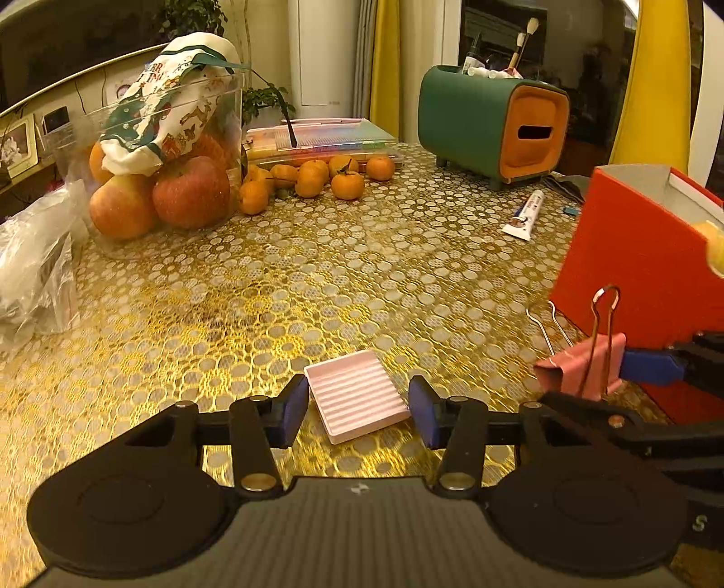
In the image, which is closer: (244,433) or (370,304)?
(244,433)

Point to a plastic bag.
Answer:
(31, 272)

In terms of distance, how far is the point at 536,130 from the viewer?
13.84 inches

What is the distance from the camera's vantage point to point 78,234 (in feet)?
0.86

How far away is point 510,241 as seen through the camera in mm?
291

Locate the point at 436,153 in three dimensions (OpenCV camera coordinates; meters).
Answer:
(0.104, -0.196, 0.412)

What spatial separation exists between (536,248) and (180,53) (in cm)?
40.7

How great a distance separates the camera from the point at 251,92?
1.21 metres

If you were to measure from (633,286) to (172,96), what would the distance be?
15.37 inches

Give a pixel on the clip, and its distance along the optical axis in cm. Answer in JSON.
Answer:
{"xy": [583, 363], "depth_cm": 12.9}

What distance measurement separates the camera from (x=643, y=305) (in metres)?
0.15

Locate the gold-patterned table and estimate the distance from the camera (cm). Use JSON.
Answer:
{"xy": [317, 281], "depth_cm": 24.3}

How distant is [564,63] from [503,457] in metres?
2.63

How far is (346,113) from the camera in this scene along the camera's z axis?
54.37 inches

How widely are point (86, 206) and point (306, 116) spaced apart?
4.435 feet

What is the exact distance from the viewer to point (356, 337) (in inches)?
7.97

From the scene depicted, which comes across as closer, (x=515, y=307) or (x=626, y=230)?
(x=626, y=230)

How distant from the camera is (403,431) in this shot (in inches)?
6.01

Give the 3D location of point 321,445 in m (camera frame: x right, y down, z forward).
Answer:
(-0.018, 0.068, 0.149)

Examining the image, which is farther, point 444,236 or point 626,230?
point 444,236

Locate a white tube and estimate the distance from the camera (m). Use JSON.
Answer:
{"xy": [525, 215], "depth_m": 0.312}
